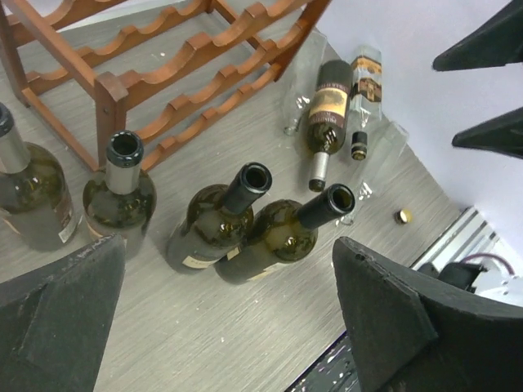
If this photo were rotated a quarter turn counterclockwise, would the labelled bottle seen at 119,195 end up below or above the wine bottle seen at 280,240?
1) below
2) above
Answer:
1)
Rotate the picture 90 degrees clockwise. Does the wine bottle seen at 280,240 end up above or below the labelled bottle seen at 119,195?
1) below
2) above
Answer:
1)
